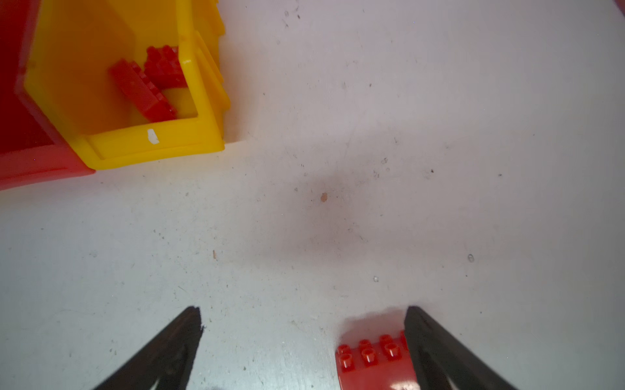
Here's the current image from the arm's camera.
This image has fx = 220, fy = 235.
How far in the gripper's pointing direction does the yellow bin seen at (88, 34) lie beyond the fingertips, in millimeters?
The yellow bin seen at (88, 34) is 179 millimeters ahead.
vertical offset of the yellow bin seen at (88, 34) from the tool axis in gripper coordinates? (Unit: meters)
The up/down offset of the yellow bin seen at (88, 34) from the tool axis, in the tool frame, is 0.119 meters up.
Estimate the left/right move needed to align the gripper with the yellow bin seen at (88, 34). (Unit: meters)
About 0.190 meters to the left.
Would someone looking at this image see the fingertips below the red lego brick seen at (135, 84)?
Yes.
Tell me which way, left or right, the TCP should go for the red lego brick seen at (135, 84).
Left.
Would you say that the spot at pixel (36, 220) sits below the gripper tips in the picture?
No.
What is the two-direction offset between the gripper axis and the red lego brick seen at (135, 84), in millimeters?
The alignment correction needed for the red lego brick seen at (135, 84) in the end effector's frame is 148 millimeters to the left and 81 millimeters up.
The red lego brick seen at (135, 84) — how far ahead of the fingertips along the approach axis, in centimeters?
Estimated 16.2 centimeters.
